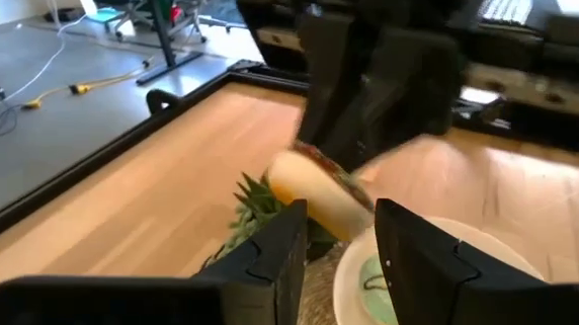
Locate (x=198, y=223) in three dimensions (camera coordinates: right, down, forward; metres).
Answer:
(-0.113, 0.076, 0.415)

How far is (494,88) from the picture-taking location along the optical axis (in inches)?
5.25

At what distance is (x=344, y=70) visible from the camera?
139 millimetres

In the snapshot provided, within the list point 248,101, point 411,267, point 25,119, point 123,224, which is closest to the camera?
point 411,267

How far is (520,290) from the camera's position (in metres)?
0.045

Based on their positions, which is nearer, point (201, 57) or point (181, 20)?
point (201, 57)

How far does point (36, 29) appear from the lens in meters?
4.380

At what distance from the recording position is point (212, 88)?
70.6 centimetres

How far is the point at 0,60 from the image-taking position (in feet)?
11.528

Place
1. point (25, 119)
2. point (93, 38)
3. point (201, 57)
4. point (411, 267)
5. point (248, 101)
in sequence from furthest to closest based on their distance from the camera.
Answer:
1. point (93, 38)
2. point (201, 57)
3. point (25, 119)
4. point (248, 101)
5. point (411, 267)

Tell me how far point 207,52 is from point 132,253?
3.583 metres

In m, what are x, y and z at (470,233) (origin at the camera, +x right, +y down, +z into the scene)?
(0.198, 0.078, 0.349)

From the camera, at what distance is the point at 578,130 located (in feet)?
0.424

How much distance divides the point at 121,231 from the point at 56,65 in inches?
152.47

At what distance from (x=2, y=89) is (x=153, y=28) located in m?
1.947

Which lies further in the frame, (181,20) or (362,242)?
(181,20)

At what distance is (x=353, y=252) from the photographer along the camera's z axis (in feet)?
1.102

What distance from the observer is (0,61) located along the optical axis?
348.7cm

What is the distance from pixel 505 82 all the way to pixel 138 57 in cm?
399.8

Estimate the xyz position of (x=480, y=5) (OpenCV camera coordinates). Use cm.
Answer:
(7.5, -6.2, 12.3)

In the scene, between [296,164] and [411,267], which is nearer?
[411,267]

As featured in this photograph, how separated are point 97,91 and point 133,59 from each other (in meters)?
0.767

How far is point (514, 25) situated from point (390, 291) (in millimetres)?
107
